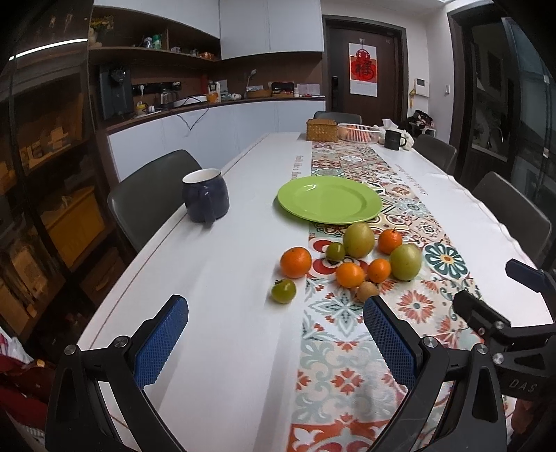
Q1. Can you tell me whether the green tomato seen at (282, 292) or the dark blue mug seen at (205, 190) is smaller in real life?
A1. green tomato

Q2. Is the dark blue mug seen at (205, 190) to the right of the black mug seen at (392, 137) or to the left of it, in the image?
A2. left

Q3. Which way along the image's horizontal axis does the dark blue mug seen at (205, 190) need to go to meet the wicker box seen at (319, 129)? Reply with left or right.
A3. right

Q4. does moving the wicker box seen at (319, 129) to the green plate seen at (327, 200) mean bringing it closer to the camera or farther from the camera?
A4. closer

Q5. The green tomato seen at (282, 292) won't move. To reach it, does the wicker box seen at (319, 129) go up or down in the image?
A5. down

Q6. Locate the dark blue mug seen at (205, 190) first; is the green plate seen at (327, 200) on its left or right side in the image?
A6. right

